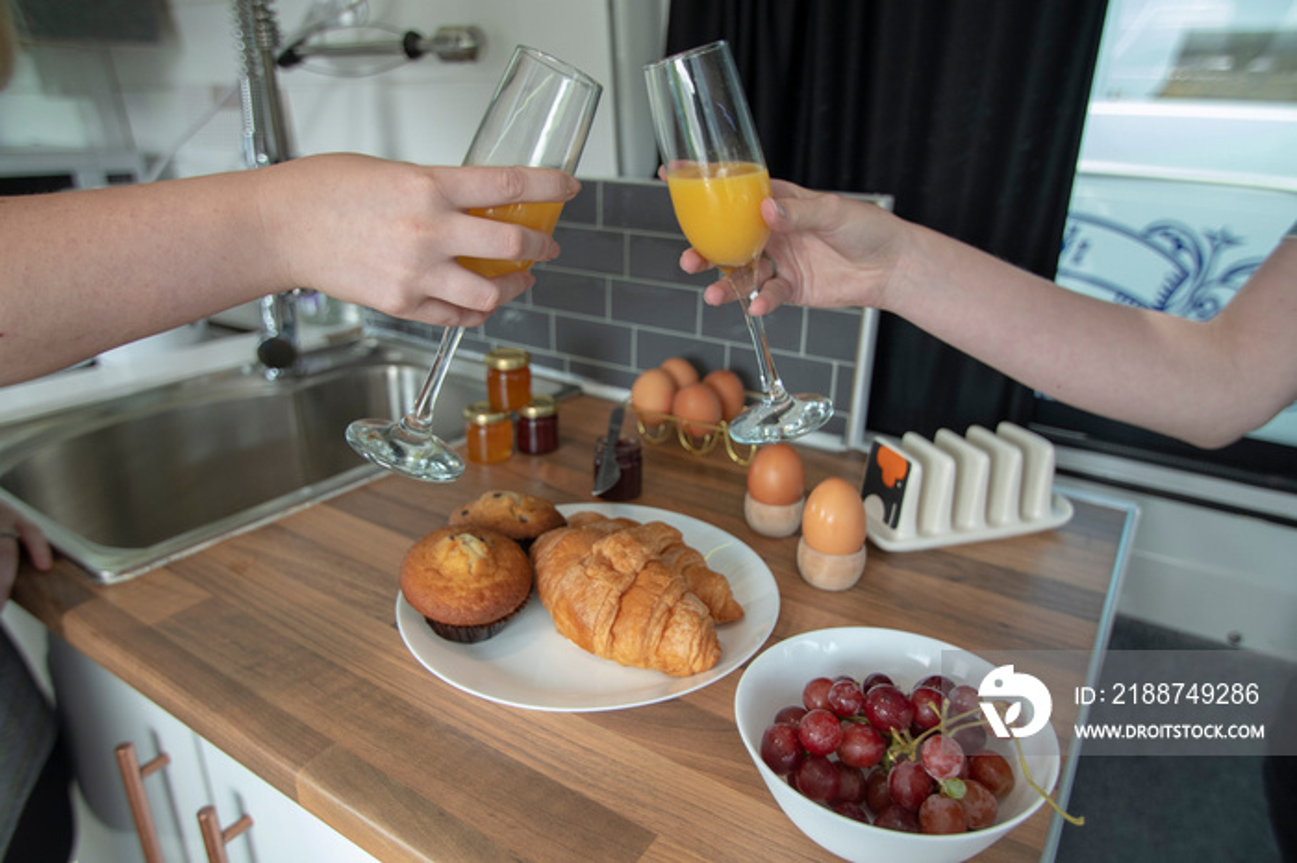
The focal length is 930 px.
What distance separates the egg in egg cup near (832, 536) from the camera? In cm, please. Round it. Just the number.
64
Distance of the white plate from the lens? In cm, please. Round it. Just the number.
57
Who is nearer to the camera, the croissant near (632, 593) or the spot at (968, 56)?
croissant near (632, 593)
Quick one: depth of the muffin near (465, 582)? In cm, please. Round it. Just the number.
58
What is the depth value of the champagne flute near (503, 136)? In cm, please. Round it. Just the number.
51
